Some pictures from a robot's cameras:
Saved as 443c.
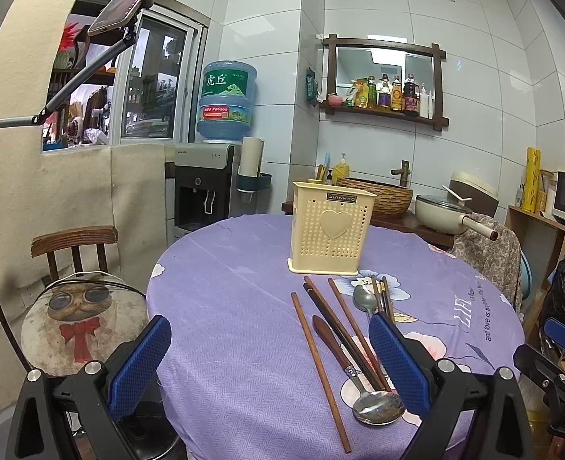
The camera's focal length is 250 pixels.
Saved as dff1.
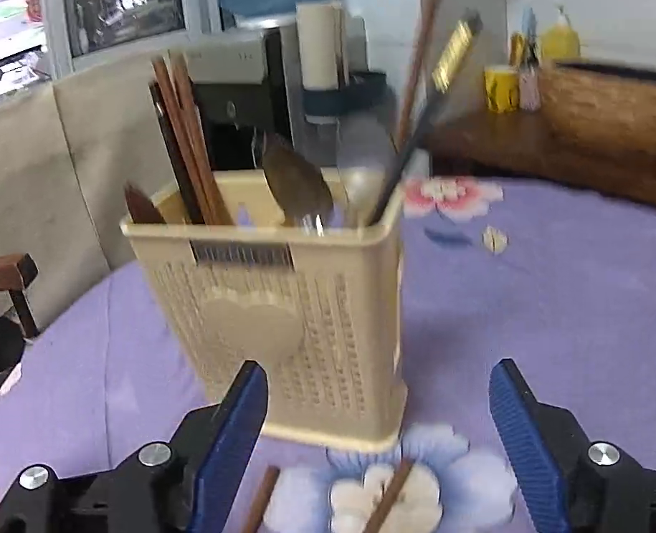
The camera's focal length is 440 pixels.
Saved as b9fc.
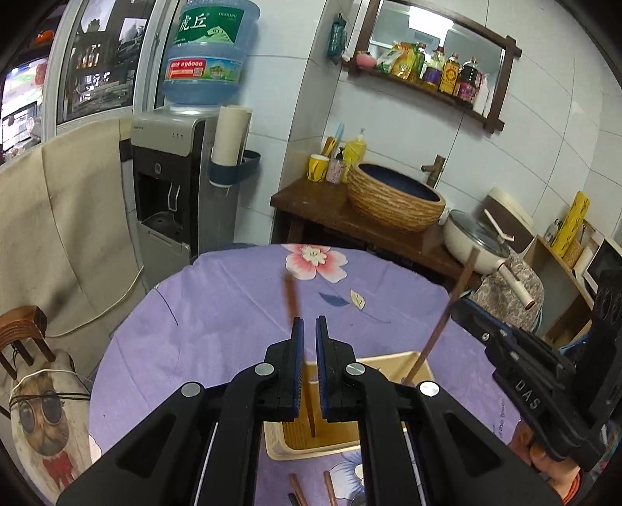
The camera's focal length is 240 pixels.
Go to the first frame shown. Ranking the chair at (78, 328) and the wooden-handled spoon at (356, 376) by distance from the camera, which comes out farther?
Between the chair at (78, 328) and the wooden-handled spoon at (356, 376), the one lying at greater depth is the chair.
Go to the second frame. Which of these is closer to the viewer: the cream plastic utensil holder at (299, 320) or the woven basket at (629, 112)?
Of the cream plastic utensil holder at (299, 320) and the woven basket at (629, 112), the shallower in depth is the cream plastic utensil holder.
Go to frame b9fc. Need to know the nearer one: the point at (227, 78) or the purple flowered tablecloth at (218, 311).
Between the purple flowered tablecloth at (218, 311) and the point at (227, 78), the nearer to the camera turns out to be the purple flowered tablecloth at (218, 311).
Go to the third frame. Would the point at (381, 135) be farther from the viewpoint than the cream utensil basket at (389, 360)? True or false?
True
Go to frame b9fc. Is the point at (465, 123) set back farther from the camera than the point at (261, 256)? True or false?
True
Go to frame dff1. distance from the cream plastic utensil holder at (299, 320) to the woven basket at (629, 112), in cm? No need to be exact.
The estimated distance from the woven basket at (629, 112) to the cream plastic utensil holder at (299, 320) is 65 cm.
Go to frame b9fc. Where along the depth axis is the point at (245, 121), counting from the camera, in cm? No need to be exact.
The distance from the camera to the point at (245, 121) is 54 cm.
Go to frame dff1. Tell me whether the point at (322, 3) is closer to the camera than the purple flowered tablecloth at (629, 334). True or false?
False
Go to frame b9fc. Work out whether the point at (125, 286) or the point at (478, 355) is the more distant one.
Looking at the point at (125, 286) and the point at (478, 355), the one further back is the point at (125, 286).
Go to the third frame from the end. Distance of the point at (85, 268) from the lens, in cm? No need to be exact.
Along the camera's viewing axis, the point at (85, 268) is 73 cm out.
